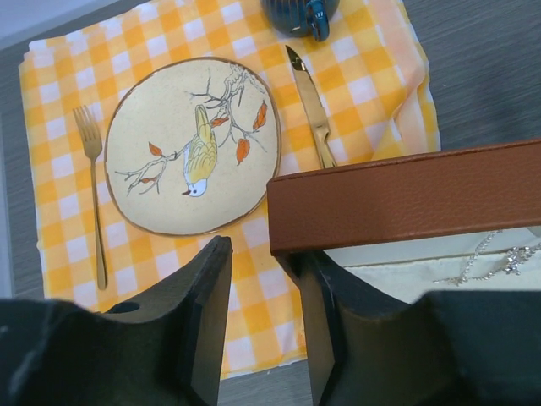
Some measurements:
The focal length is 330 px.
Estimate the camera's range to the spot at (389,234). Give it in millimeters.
Roughly 106 mm from the viewpoint.
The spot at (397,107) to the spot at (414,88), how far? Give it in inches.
I get 0.9 in.
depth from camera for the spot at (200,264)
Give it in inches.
Close to 4.3 in.
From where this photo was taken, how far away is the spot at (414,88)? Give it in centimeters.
The depth is 32.1 cm.
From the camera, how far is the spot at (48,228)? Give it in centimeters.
38.1 cm, roughly.
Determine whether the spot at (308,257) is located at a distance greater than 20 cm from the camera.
No
